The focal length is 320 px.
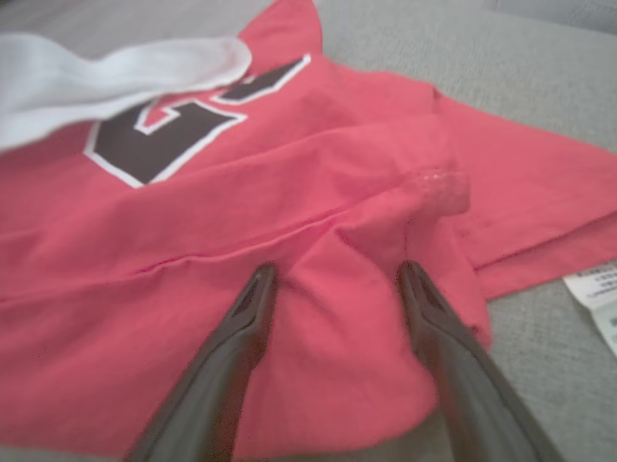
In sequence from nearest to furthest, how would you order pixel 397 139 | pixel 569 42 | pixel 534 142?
pixel 397 139 → pixel 534 142 → pixel 569 42

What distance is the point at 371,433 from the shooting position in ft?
0.254

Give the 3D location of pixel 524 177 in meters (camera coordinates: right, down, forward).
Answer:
(0.081, -0.020, 0.111)

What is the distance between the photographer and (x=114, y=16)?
3.652ft

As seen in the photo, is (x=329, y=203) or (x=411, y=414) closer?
(x=411, y=414)

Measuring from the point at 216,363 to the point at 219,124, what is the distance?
0.289 feet

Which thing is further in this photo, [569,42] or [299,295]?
[569,42]

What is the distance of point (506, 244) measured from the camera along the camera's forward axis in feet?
0.314

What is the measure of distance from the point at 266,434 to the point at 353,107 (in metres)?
0.111

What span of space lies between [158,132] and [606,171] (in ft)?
0.551

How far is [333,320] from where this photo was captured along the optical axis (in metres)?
0.086

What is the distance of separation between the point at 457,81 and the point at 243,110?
118 mm

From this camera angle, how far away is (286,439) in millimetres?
83

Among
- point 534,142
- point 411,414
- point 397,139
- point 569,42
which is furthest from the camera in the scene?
point 569,42

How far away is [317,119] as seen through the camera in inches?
4.54

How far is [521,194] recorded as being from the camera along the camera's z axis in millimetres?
106

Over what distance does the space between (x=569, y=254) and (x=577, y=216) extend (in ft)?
0.044

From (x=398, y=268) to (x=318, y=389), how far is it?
42 mm

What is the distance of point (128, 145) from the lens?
127mm

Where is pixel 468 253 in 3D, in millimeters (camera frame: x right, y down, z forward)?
(51, 7, 96)

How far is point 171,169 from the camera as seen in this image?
4.63 inches

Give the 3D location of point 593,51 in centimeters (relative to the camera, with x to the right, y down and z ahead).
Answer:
(17.4, -11.2, 17.4)

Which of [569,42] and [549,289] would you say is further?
[569,42]
